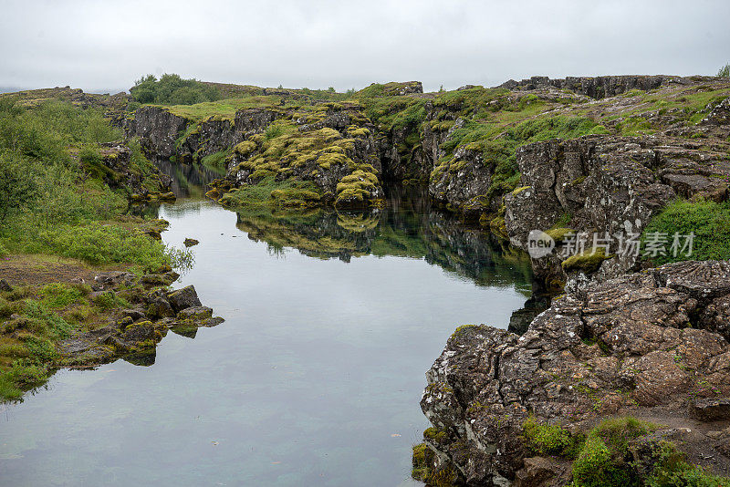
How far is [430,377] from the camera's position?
1725 centimetres

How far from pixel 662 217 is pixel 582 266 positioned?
19.0 feet

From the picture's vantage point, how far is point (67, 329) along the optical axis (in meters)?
28.0

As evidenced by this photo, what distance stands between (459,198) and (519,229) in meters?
30.6

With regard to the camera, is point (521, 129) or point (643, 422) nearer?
point (643, 422)

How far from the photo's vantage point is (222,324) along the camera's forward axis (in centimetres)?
3197

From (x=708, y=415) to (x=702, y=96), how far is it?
48681mm

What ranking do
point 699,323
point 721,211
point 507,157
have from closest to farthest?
point 699,323, point 721,211, point 507,157

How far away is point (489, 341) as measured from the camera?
17.1 m

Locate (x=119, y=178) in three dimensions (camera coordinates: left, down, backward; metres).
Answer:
(38.96, -10.37, -79.19)

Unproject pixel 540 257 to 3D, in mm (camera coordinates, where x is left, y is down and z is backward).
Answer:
(-13304, 1071, -37719)

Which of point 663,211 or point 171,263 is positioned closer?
point 663,211

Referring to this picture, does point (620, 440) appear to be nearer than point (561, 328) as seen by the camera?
Yes

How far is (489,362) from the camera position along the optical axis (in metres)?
16.2

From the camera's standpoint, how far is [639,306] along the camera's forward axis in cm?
1664

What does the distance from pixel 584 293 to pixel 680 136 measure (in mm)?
24858

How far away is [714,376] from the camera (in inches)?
528

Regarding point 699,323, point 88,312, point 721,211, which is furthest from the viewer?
point 88,312

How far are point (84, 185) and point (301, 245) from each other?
3291 centimetres

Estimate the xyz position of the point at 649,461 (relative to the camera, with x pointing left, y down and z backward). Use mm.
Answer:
(-6452, 4940, -11305)

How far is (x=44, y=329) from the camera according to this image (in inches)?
1066

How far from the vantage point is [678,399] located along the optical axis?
1339cm

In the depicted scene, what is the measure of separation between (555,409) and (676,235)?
42.6 ft
